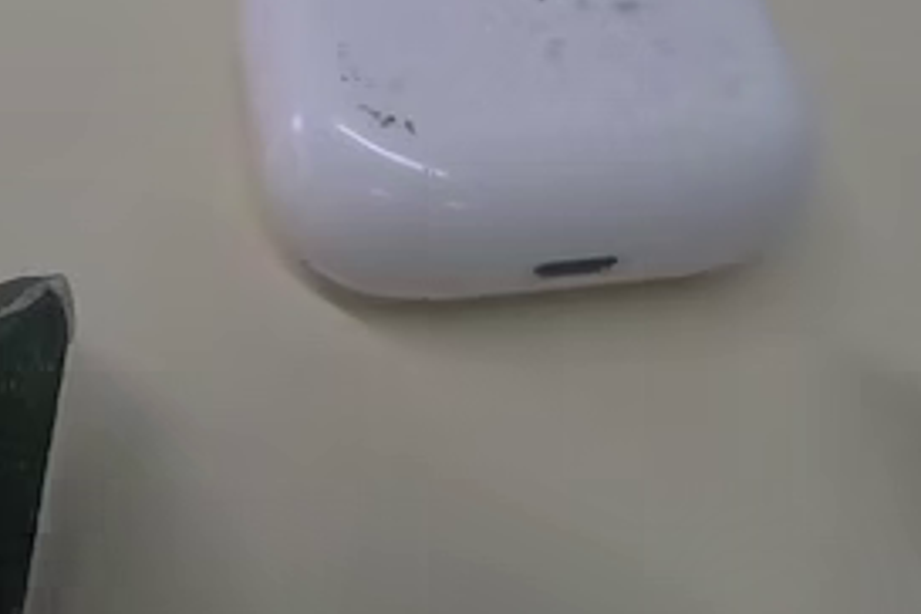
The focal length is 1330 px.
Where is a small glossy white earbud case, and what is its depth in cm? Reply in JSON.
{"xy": [521, 89], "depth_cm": 10.8}
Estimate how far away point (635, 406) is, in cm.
11.2
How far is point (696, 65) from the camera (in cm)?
11.2
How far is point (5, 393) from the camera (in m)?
0.084
